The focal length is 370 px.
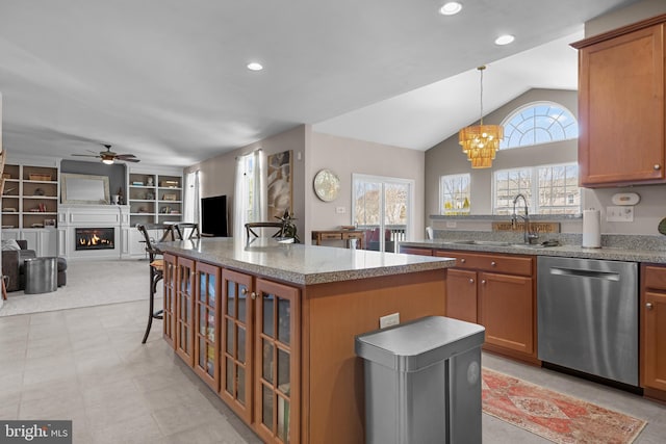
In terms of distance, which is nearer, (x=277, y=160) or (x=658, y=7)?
(x=658, y=7)

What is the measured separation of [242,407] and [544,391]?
191cm

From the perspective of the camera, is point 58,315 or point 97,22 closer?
point 97,22

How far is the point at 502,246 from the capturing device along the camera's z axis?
2914 mm

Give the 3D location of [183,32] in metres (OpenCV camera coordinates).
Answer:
(-1.24, -1.57, 3.06)

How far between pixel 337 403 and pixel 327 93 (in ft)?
12.6

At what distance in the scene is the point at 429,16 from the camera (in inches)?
109

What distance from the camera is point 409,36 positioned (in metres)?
3.11

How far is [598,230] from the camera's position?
8.98 feet

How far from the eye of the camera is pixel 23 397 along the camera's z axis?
2309mm

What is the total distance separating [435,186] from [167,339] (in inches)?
263

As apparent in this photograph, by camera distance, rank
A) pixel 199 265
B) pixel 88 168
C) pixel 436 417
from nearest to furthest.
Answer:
1. pixel 436 417
2. pixel 199 265
3. pixel 88 168

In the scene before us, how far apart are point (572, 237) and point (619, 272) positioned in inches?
29.6

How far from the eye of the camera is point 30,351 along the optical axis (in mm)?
3107

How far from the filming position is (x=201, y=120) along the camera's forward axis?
5742 millimetres

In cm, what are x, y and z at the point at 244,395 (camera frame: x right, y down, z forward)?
(-46, 90, 192)

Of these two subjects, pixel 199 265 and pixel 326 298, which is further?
pixel 199 265

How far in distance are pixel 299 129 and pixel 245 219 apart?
95.7 inches

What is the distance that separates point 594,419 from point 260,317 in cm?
193

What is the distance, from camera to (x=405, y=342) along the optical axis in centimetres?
140

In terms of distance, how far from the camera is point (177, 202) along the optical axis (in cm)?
1108

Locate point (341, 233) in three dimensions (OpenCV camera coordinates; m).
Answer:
(0.15, 0.20, 6.39)

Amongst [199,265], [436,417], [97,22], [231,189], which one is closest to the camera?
[436,417]
